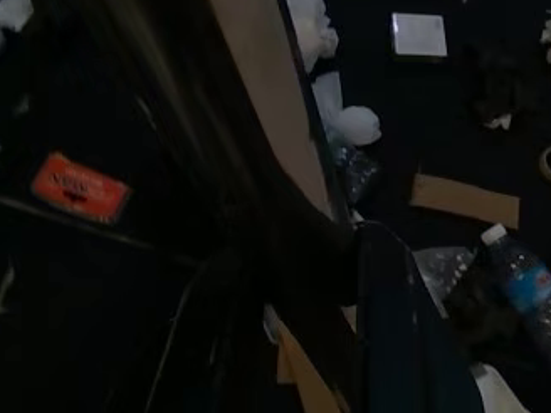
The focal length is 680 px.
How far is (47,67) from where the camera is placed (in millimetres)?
719

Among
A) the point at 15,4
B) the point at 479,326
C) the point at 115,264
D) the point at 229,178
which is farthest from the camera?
the point at 15,4

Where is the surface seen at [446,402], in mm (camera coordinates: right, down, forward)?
(18, 20, 70)

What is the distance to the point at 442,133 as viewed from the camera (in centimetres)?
69.8

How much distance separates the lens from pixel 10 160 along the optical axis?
2.257 feet

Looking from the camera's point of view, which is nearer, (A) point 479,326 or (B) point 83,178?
(A) point 479,326

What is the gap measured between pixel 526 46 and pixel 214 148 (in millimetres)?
752

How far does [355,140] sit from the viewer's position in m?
0.677

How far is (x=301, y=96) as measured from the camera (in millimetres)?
70

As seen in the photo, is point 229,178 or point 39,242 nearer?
point 229,178

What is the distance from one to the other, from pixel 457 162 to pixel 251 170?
2.119 ft

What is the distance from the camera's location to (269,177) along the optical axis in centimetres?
7.3

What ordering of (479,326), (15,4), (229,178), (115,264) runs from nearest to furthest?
(229,178) → (479,326) → (115,264) → (15,4)

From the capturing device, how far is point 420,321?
7.8cm

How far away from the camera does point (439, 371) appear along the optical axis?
7.3 cm

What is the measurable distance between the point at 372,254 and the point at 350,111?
23.96 inches

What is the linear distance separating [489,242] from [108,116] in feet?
1.303

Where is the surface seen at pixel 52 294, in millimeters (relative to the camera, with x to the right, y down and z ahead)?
(-197, 78, 650)

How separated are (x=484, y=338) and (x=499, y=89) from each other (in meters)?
0.267

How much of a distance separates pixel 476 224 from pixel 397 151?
109 millimetres

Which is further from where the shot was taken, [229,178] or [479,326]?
[479,326]

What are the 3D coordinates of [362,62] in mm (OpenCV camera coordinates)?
(94, -156, 725)

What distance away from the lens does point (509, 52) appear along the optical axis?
734 millimetres
